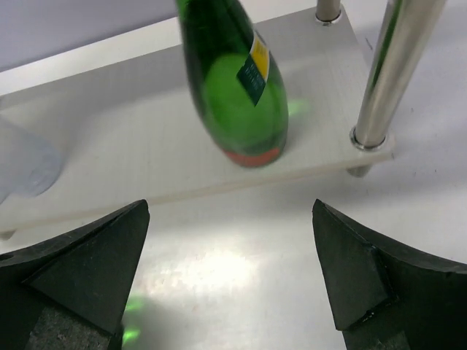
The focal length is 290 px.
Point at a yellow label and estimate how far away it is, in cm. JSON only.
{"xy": [260, 51], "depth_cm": 16.8}
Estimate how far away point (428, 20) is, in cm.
13.6
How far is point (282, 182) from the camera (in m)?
0.322
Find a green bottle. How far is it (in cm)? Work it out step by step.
Position in the image: (237, 89)
Edges: (191, 88), (279, 71)
Apparent size = √((279 − 191)² + (88 − 71)²) = 90 px
Physical size ≈ 5.9 cm
Distance from the camera = focal length × physical size ÷ apparent size = 290 × 5.9 ÷ 90 = 19.0 cm
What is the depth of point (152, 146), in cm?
30.3
